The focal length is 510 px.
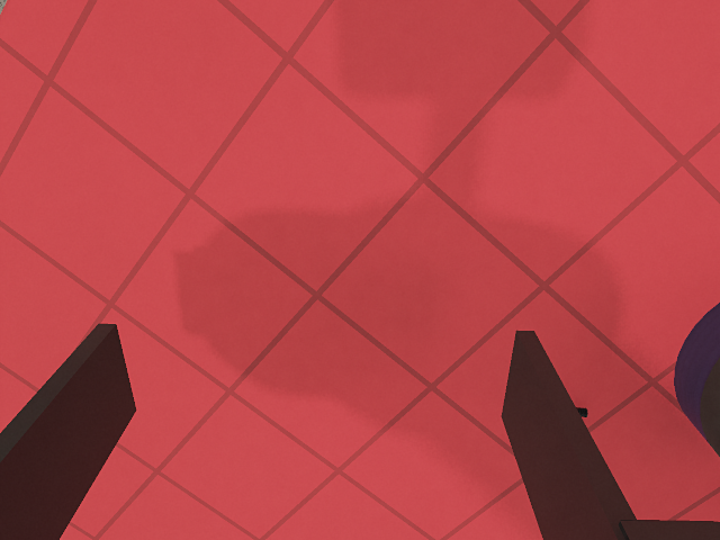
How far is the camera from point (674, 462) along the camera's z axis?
6.49 inches

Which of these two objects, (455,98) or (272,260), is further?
(272,260)

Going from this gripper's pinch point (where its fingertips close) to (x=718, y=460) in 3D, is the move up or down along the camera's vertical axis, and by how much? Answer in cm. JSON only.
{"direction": "down", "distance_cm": 3.9}

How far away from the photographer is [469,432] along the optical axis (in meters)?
0.17

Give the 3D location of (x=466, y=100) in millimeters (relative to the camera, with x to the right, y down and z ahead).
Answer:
(28, -44, 132)

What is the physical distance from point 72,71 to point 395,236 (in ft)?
0.33

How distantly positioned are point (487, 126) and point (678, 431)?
0.378ft

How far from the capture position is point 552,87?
12.9 centimetres

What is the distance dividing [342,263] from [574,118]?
74 millimetres

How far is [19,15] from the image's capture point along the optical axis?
13.4 centimetres

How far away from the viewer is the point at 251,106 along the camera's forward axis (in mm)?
137

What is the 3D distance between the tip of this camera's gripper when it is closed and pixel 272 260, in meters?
0.05

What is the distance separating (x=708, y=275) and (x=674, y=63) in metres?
0.06

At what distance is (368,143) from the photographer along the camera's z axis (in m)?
0.14

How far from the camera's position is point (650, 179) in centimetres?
13.4

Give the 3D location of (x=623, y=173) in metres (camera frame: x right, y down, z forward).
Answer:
(0.070, -0.026, 0.135)

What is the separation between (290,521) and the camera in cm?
18.9

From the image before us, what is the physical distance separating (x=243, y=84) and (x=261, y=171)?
23mm

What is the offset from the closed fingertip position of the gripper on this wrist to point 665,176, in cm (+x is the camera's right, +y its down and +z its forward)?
(9.0, -4.7, 2.0)

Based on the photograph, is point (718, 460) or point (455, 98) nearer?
point (455, 98)

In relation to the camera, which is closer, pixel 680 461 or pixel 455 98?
pixel 455 98

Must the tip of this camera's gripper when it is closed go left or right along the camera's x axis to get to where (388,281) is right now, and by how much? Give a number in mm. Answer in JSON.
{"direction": "right", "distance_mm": 18}

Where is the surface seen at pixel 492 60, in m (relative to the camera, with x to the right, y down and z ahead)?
(0.033, -0.053, 0.128)

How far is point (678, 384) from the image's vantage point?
0.15 m

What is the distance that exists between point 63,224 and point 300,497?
0.402 ft
